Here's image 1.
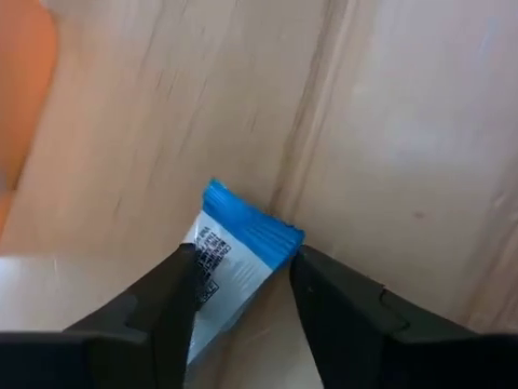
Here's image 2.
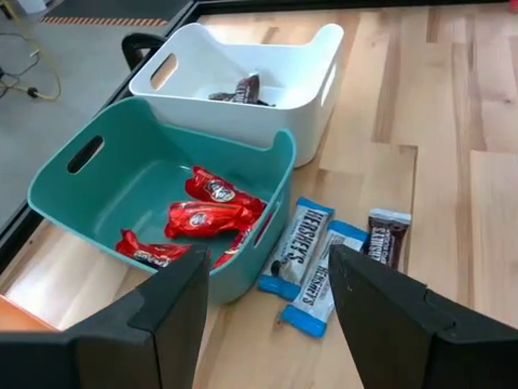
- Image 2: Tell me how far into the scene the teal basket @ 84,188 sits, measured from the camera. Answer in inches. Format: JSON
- {"value_in": 13.2}
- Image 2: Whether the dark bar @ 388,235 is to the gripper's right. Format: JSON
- {"value": true}
